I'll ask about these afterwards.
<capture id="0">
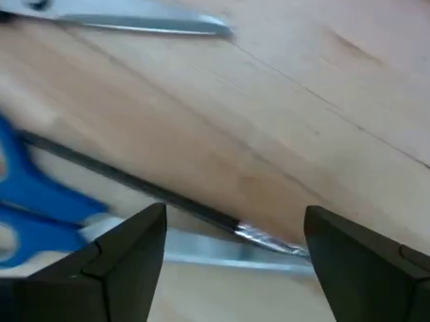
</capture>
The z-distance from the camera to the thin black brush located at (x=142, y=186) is 13 cm.
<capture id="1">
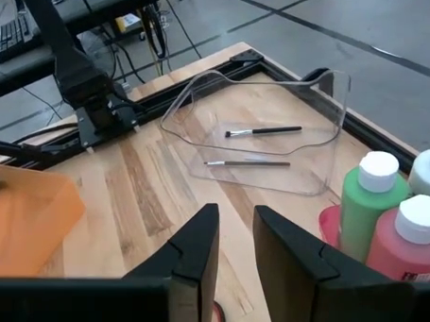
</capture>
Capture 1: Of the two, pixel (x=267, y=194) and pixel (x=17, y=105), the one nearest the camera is pixel (x=267, y=194).
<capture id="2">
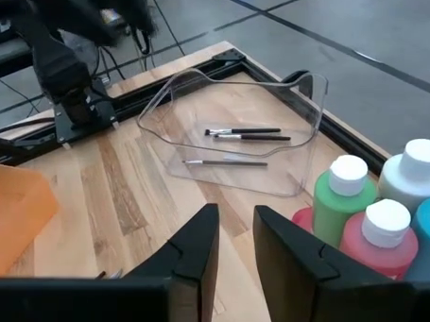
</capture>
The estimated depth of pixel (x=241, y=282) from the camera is 36 cm.
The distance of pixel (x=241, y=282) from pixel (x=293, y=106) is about 35 cm.
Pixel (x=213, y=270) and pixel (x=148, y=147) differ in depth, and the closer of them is pixel (x=213, y=270).
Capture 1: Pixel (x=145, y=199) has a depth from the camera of 51 cm.
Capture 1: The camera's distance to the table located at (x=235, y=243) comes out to 41 cm.
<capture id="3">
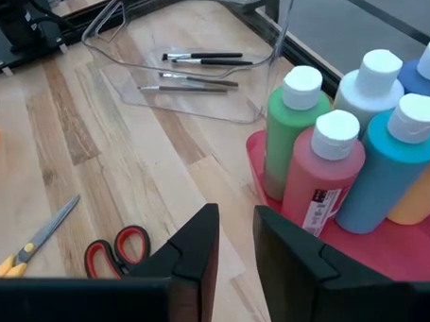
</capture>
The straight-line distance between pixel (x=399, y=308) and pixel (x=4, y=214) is 45 cm.
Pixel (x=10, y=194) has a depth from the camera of 40 cm.
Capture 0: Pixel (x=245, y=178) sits 13 cm from the camera.
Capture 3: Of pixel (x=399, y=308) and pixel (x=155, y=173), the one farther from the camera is pixel (x=155, y=173).
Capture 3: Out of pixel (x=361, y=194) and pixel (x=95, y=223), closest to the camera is pixel (x=361, y=194).
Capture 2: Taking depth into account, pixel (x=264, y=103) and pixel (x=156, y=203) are 29 cm apart.
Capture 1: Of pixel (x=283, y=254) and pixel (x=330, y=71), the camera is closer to pixel (x=283, y=254).
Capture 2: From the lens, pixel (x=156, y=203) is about 47 cm away.
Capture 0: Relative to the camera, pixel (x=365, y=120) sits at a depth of 12 cm.
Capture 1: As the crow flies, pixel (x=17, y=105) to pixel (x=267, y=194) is 302 cm.
